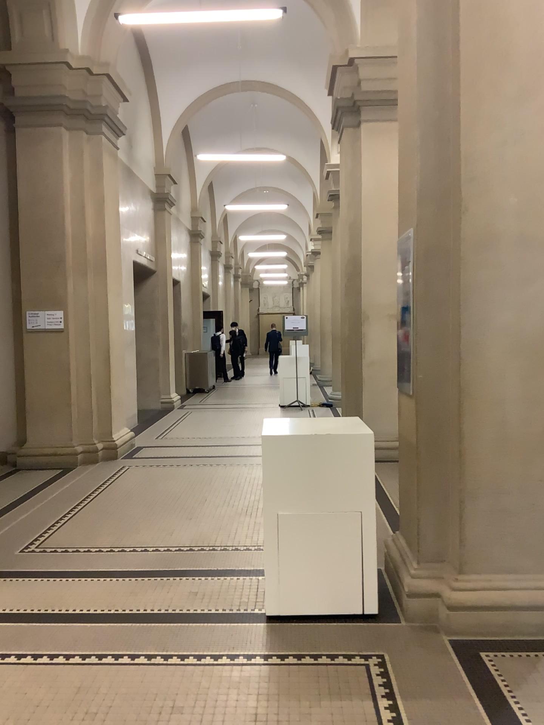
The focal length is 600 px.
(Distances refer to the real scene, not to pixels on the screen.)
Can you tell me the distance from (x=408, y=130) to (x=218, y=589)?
279cm

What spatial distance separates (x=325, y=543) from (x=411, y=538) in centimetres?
52

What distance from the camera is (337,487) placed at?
10.5ft

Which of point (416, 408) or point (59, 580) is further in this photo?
point (59, 580)

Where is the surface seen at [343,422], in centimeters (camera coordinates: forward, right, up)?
(334, 40, -37)

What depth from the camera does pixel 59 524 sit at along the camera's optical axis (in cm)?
475

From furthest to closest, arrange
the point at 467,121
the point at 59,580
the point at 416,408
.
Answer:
the point at 59,580 > the point at 416,408 > the point at 467,121

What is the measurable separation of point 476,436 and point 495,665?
41.8 inches

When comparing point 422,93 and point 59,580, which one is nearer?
point 422,93

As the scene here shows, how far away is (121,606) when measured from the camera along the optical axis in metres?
3.37

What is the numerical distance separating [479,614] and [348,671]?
0.77 meters

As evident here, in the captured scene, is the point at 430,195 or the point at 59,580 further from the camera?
the point at 59,580

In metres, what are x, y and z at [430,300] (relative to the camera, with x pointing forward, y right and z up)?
(3.19, 0.85, 0.29)

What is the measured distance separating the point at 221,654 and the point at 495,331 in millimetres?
2067

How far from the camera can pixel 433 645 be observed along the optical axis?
9.51 ft

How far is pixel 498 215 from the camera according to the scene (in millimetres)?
3000

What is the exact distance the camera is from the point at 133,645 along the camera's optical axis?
9.68 ft

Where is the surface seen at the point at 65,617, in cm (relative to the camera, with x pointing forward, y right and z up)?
(325, -111, -142)

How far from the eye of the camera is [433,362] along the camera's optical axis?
323 cm

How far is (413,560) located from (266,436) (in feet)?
3.44

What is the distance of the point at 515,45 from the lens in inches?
117

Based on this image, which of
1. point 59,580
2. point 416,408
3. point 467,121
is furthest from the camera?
point 59,580

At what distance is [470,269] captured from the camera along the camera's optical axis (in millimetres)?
3078
